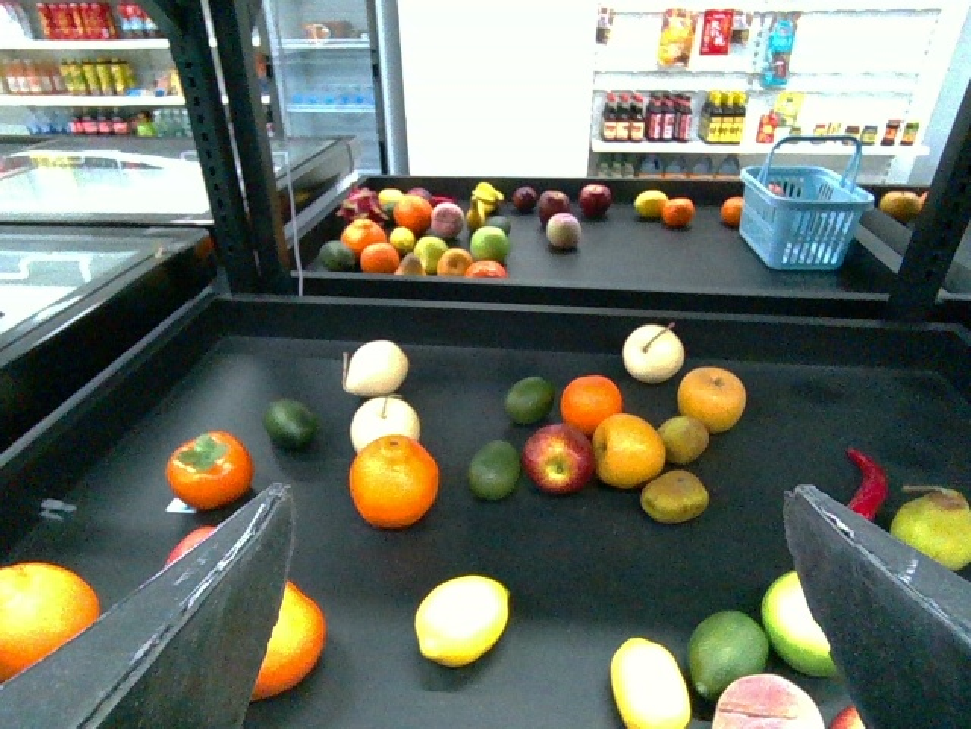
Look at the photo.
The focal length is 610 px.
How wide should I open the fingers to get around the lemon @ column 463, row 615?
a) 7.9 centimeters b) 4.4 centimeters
a
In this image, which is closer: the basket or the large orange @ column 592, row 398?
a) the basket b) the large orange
b
